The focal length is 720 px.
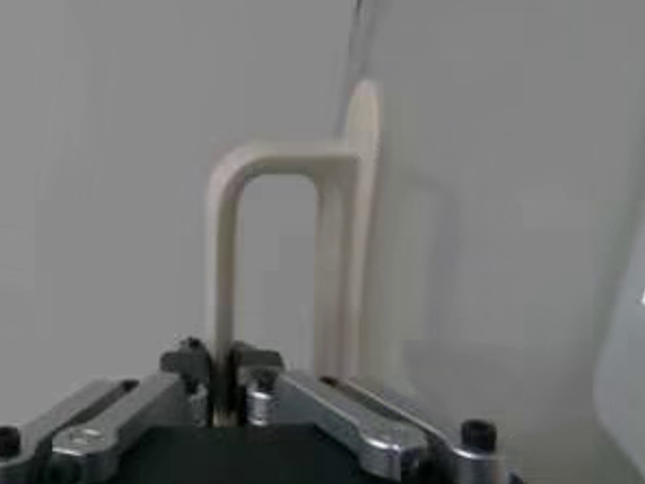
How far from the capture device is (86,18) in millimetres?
525

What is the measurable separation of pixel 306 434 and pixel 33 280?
0.469 m

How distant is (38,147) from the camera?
1.775 feet

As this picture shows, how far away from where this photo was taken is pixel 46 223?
1.849ft

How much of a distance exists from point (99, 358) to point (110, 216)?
0.444ft

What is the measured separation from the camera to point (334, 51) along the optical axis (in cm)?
56.6

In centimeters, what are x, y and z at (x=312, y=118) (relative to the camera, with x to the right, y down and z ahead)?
(-1.0, -9.8, 57.4)

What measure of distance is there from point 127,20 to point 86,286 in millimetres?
224

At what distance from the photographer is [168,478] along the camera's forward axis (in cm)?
15.7

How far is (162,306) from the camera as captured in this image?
0.604m

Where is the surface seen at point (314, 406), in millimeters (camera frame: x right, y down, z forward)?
(-3, 41, 188)

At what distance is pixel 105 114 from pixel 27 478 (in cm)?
43.7

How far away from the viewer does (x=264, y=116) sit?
57.0 cm

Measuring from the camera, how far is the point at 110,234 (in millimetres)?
573

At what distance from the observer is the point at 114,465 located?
0.156m

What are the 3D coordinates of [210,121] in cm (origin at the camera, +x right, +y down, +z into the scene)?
(-9.0, -9.6, 55.9)
